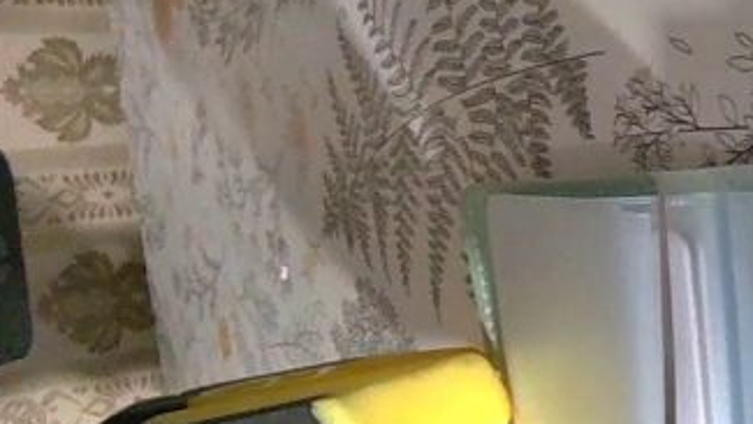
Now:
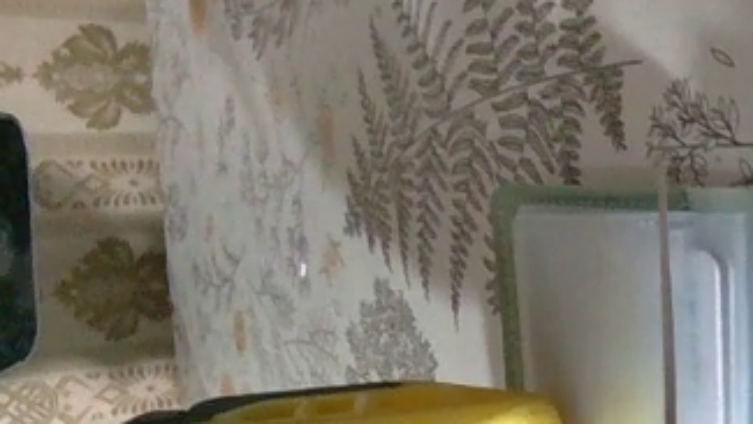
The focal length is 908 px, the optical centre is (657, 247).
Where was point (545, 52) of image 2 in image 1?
[510, 47]
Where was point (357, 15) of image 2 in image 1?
[324, 17]
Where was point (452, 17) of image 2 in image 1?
[417, 16]
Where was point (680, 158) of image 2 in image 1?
[645, 145]
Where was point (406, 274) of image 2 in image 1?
[386, 272]
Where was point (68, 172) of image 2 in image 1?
[41, 187]
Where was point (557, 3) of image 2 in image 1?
out of view
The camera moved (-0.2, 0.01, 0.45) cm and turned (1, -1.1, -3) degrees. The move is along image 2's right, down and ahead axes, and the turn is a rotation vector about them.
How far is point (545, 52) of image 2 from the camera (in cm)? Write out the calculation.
Match in image 1: (510, 47)
Lens distortion: small
Without the rotation = (510, 47) rotated by (-1, 1.1, 3) degrees = (539, 57)
Disparity in x = 539 - 545 = -6 px, too small to triangulate
Depth by eye ~ 18.4 cm
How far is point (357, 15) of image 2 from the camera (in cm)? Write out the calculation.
Match in image 1: (324, 17)
Lens distortion: small
Without the rotation = (324, 17) rotated by (-1, 1.1, 3) degrees = (357, 19)
Disparity in y = 19 - 15 = 4 px, too small to triangulate
Depth by eye ~ 26.5 cm
